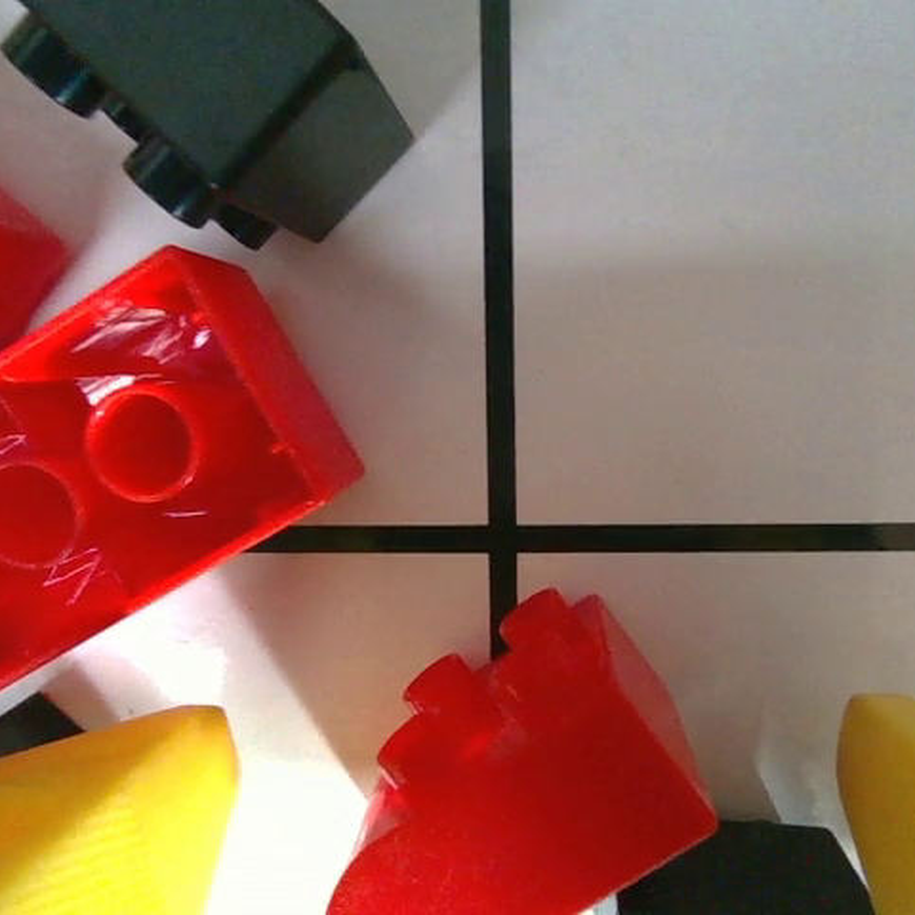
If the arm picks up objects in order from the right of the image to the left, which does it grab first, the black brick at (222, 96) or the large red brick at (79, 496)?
the black brick
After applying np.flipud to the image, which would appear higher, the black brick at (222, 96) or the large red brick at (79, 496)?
the large red brick
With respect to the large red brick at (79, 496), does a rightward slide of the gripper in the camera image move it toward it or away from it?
away from it
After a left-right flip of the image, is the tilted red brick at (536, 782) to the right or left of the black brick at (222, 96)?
left
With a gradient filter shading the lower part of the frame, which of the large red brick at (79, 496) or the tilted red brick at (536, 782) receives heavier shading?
the tilted red brick
